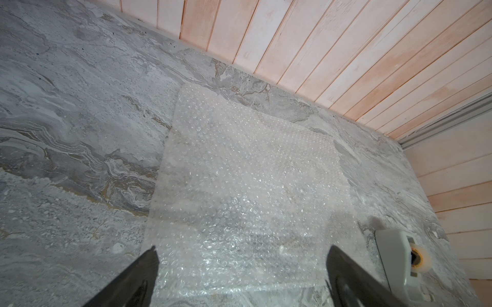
Question: How far is the bubble wrap at pixel (252, 187) from the end effector fingertips in inches? Round it.
Answer: 8 in

